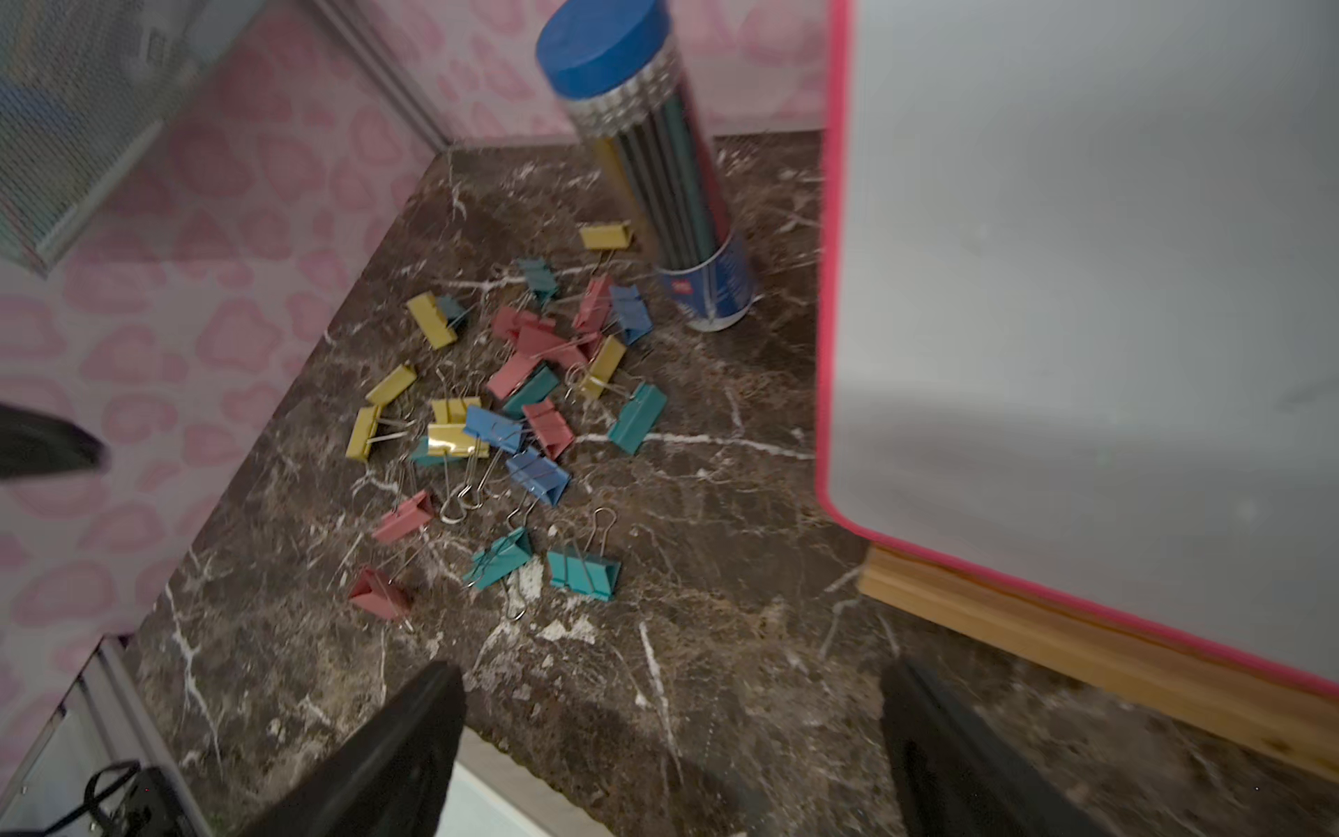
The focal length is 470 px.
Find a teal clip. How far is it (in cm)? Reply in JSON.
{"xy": [541, 385], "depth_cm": 41.5}
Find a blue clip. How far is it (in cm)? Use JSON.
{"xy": [541, 478], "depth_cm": 36.8}
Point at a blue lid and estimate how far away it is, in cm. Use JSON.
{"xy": [602, 39], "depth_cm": 21.0}
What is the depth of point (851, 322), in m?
0.165
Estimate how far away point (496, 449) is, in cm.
42.5
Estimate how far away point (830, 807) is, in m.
0.239
